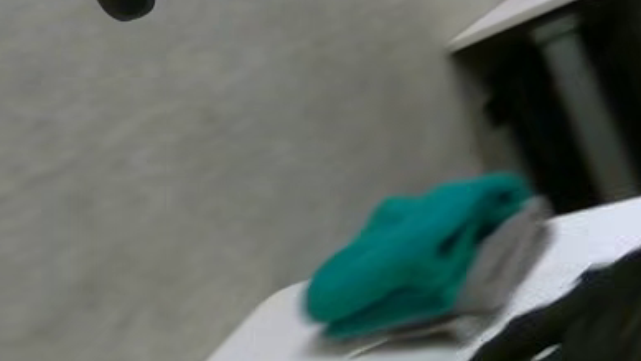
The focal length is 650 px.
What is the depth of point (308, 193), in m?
1.11
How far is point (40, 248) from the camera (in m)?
0.70
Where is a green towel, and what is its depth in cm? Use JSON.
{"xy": [397, 276], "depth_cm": 56.5}
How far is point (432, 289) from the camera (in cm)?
55.2
